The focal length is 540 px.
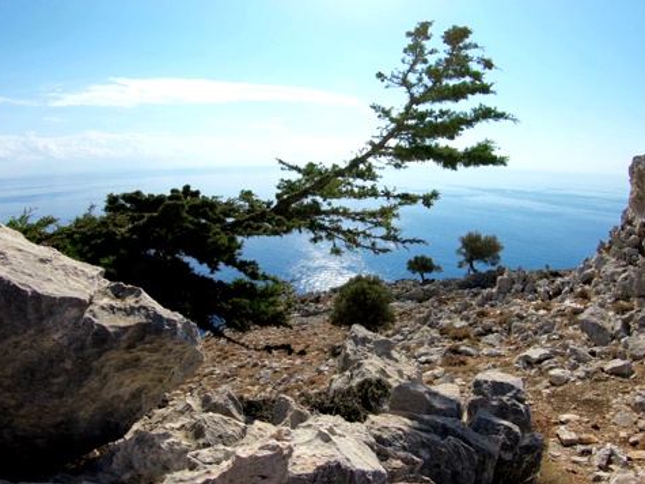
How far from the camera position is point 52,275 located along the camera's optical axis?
206 inches

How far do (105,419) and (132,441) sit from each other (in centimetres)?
38

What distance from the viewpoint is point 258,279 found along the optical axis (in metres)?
12.9

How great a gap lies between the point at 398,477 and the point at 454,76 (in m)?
10.2

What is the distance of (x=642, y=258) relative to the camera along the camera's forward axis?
18.2m

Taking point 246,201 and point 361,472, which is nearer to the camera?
point 361,472

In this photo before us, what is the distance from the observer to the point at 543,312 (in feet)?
64.8

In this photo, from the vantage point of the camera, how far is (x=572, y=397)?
12382 mm

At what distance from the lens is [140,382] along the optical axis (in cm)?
578

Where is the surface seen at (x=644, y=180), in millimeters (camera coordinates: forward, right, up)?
(18983, 11375, 2183)

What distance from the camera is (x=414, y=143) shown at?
12.9 m

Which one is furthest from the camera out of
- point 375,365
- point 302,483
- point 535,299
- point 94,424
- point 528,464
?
point 535,299

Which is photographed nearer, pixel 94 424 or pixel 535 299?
pixel 94 424

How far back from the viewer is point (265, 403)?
899 cm

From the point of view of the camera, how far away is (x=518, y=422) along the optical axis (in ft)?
30.0

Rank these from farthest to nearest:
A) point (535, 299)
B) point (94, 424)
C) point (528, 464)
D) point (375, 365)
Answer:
1. point (535, 299)
2. point (375, 365)
3. point (528, 464)
4. point (94, 424)

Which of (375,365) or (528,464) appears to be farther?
(375,365)

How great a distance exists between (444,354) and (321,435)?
1244cm

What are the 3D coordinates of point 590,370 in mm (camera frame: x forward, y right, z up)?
(13569, 6743, -3234)

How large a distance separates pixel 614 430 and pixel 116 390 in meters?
9.69

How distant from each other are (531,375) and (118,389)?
38.0ft

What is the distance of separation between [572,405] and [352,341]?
16.9ft

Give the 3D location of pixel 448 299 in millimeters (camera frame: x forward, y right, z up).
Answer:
(29080, 6784, -3097)
